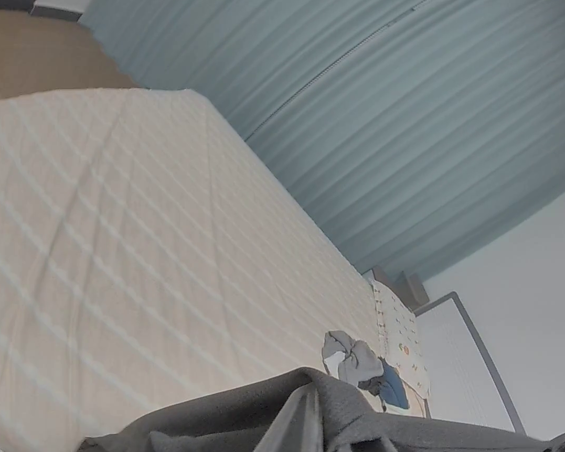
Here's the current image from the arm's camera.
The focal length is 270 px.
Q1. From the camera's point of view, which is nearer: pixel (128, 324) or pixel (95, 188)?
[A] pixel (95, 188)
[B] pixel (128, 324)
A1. B

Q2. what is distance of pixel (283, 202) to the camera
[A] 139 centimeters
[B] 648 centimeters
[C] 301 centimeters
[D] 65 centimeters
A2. A

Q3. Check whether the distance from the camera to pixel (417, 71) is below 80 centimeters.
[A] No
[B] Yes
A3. A

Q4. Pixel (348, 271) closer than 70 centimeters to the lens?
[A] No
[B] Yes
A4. A

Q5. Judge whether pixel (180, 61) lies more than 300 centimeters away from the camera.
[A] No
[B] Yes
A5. A

